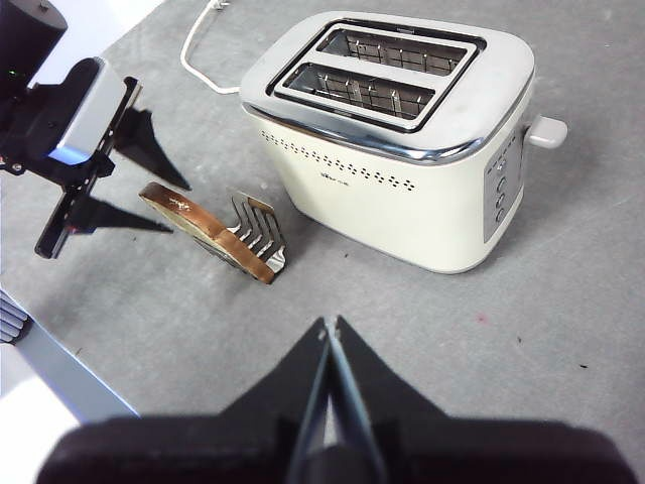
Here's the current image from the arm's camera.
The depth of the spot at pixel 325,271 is 0.507 metres.
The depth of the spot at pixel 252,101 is 0.415 metres.
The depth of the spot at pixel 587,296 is 0.416 metres.
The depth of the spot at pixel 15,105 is 0.329 metres.
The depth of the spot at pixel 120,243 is 0.620 metres.
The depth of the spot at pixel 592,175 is 0.485 metres.
